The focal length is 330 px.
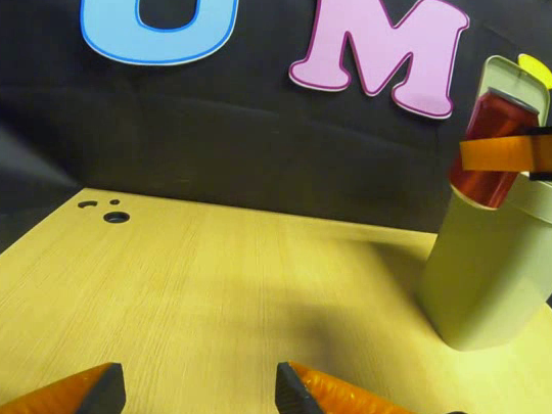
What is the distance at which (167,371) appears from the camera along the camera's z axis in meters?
0.298

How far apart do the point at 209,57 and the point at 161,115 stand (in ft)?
0.513

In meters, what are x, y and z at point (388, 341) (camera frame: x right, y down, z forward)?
(0.174, 0.212, 0.418)

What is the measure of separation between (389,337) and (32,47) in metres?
0.855

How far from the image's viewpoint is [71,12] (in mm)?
421

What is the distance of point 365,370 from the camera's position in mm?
359

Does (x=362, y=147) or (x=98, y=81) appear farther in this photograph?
(x=362, y=147)

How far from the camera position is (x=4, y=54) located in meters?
0.425

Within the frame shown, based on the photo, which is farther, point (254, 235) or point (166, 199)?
point (166, 199)

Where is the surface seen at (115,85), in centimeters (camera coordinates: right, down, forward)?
(-28.8, -26.9, 52.4)

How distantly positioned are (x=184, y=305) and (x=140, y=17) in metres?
0.557

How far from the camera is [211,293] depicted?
44.8 cm

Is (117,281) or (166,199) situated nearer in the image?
(117,281)

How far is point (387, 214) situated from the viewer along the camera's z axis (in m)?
0.765

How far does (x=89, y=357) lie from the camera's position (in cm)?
28.0

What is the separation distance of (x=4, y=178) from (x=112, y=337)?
52.2 centimetres

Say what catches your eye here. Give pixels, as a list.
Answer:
- can [487,186]
- raised lid [513,87]

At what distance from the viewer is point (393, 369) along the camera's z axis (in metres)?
0.366
